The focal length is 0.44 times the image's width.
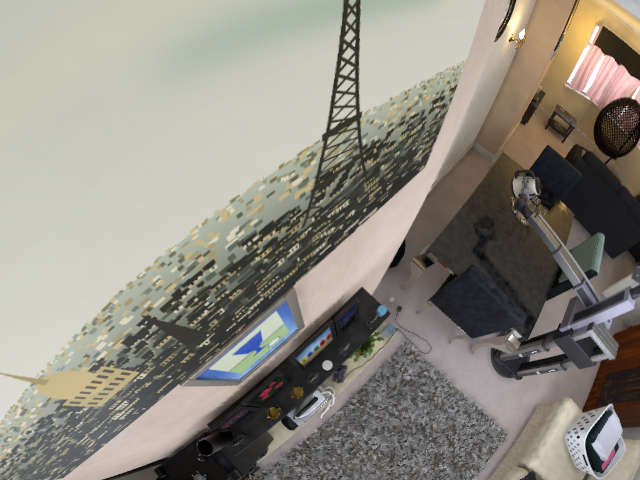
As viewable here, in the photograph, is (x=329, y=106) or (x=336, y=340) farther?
(x=336, y=340)

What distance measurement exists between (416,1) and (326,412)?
2.40 m

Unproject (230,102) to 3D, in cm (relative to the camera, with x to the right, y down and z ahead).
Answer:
(-4.8, -7.4, 13.5)

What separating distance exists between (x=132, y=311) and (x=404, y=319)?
241.5cm

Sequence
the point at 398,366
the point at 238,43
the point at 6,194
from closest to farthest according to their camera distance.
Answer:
the point at 6,194
the point at 238,43
the point at 398,366

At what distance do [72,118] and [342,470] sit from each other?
8.259ft

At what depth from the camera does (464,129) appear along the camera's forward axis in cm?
240.2

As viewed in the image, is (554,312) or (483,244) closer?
(483,244)

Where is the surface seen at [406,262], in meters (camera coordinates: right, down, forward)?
(0.821, 0.213, 2.590)

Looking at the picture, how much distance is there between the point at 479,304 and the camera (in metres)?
1.47

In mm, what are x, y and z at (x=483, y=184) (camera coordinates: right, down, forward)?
(1360, -462, 2050)

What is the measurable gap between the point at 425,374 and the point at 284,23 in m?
2.51

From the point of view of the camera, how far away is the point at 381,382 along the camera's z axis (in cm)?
207.5

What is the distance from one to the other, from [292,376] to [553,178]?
9.269 feet

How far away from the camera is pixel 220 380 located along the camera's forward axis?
1.748 ft

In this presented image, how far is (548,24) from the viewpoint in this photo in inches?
60.41

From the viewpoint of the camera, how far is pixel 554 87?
11.536 ft

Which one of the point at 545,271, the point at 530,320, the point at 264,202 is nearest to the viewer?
the point at 264,202

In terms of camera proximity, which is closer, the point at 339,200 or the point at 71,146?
the point at 71,146

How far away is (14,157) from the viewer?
0.06 metres

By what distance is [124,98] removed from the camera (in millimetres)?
89

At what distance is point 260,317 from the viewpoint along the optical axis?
1.454 ft

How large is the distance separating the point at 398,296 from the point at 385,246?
5.225 feet
